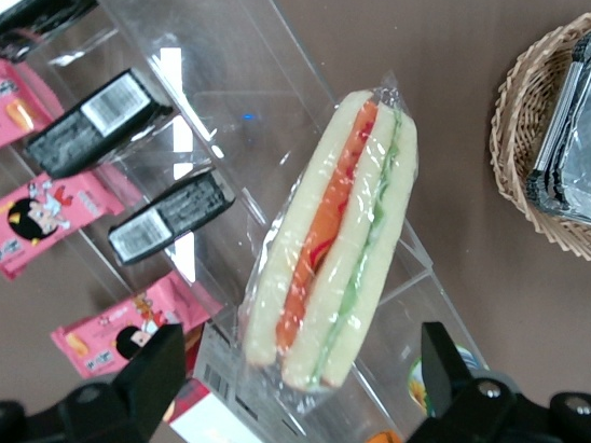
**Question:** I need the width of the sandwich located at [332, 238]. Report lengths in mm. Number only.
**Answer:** 51

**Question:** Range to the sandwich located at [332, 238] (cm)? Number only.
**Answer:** 18.0

